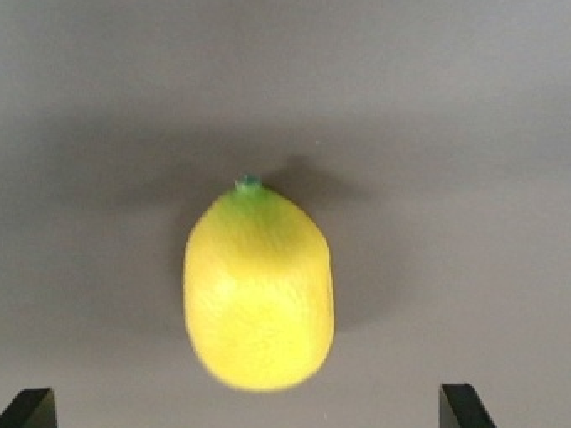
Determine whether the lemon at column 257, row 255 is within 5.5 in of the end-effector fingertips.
yes

